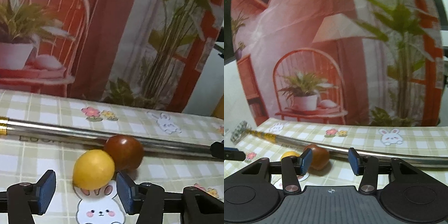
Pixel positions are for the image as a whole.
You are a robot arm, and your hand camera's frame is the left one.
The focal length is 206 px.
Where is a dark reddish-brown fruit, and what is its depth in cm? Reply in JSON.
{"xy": [124, 151], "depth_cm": 28.9}
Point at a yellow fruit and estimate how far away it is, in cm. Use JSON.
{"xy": [93, 172], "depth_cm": 25.5}
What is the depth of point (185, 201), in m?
0.078
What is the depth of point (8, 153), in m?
0.295
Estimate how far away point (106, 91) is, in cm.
67.2
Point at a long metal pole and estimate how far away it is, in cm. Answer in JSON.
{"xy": [61, 132], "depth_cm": 33.1}
